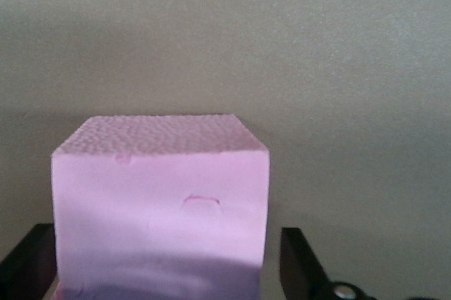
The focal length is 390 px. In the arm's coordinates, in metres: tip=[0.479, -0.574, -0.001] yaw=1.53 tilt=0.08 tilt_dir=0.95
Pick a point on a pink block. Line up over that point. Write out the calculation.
Pink block: at (160, 196)
Spot straight below the gripper: (168, 240)
Offset right in the image ≈ -0.002 m
Offset up in the image ≈ 0.044 m
Image right, in the arm's axes = (cos(yaw), sin(yaw)) = (cos(1.53), sin(1.53)) = (0.041, 0.999)
Image up, in the arm's axes = (-sin(yaw), cos(yaw)) = (-0.999, 0.041)
Move = offset right × image right + offset up × image up = -0.002 × (0.041, 0.999) + 0.044 × (-0.999, 0.041) = (-0.044, 0.000) m
Goal = tip + move = (0.479, -0.574) + (-0.044, 0.000) = (0.435, -0.574) m
Length of the move = √((-0.044)² + 0.000²) = 0.044 m
Lined up before the move (within 0.02 m)? 0.044 ≥ 0.02, so no
